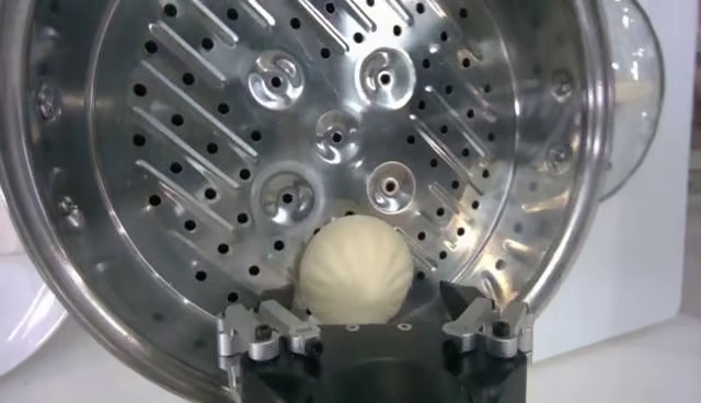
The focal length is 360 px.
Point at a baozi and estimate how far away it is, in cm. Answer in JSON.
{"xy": [356, 268], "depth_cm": 23.7}
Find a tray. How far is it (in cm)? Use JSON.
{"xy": [330, 131], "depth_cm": 23.5}
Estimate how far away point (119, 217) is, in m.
0.20
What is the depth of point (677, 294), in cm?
56.5
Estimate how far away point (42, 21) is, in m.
0.14
